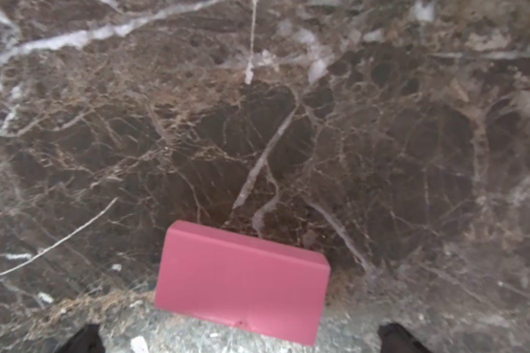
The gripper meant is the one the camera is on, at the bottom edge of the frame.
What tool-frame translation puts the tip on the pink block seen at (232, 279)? left 0.1 inches, then up 0.2 inches, then forward 0.8 inches
